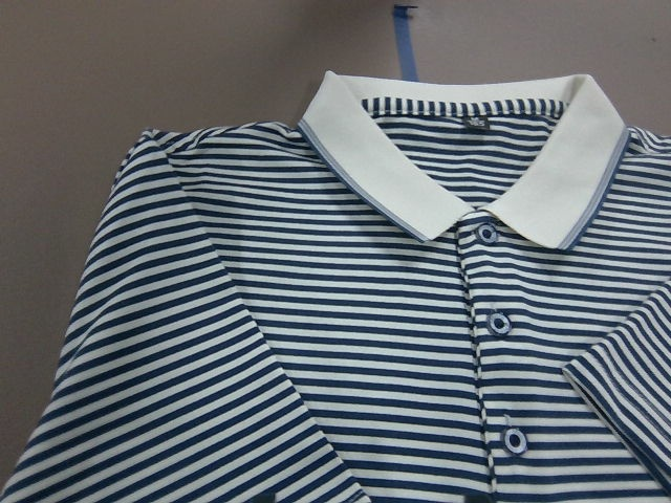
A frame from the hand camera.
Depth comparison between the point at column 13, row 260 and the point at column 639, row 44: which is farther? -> The point at column 639, row 44.
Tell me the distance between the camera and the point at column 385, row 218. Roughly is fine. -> 25 cm.
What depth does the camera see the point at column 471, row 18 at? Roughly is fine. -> 34 cm.
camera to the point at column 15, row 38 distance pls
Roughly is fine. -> 29 cm.
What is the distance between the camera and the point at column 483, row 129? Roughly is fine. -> 28 cm.
